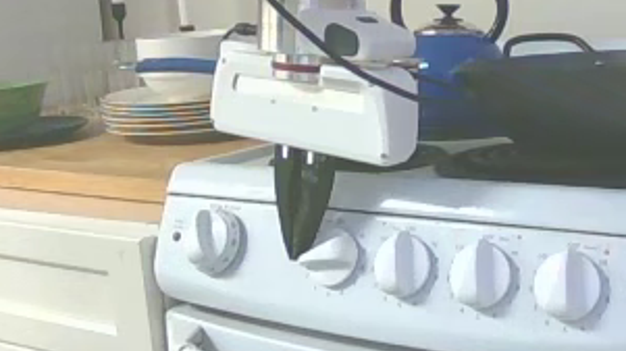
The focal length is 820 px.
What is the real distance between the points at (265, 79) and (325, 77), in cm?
7.2
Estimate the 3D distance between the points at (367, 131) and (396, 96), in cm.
3.6
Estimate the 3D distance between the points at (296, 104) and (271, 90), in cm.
3.2
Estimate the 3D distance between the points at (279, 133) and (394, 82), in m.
0.119
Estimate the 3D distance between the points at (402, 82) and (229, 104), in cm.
17.1
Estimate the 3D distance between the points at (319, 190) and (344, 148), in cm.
5.9
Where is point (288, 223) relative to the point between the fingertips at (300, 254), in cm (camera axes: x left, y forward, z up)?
0.9, -1.0, 2.8
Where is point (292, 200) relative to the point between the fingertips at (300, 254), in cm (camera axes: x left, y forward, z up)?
0.5, -1.5, 4.8
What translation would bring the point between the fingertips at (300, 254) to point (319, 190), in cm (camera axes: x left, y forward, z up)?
-1.9, -2.1, 5.7
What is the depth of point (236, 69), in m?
0.701
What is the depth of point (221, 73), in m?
0.710
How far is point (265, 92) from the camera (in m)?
0.687
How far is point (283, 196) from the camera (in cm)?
69.1
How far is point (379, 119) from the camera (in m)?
0.614
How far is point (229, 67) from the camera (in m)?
0.704
